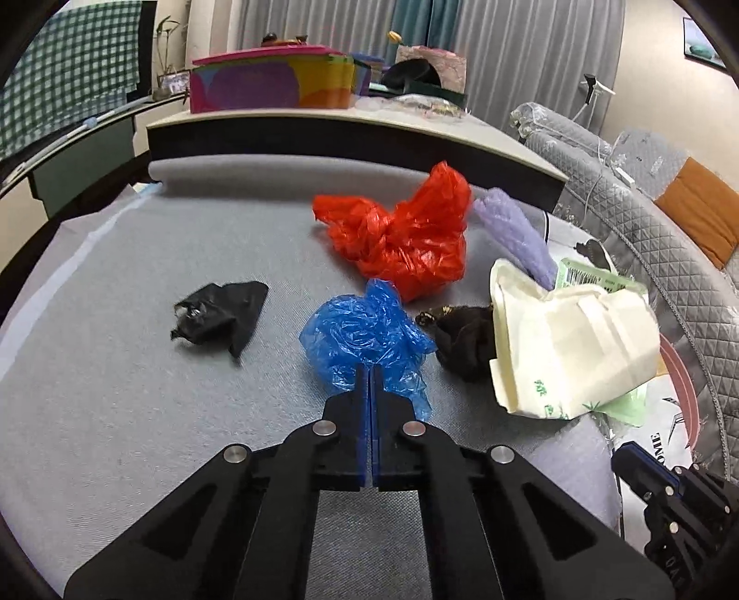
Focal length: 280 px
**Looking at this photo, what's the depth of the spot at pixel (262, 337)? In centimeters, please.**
17.3 cm.

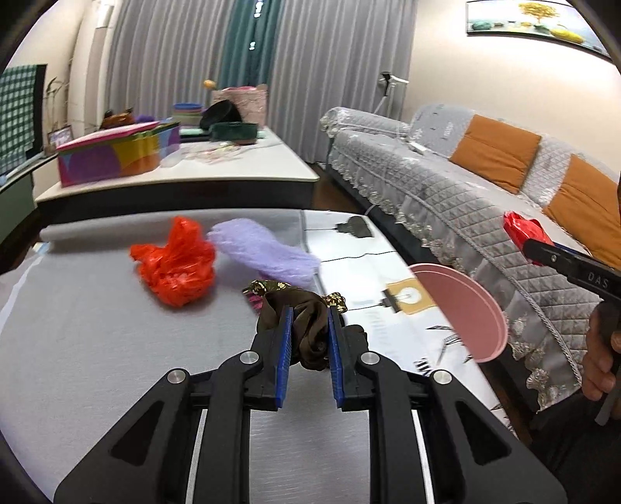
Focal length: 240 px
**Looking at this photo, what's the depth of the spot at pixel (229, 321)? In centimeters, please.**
24.4 cm.

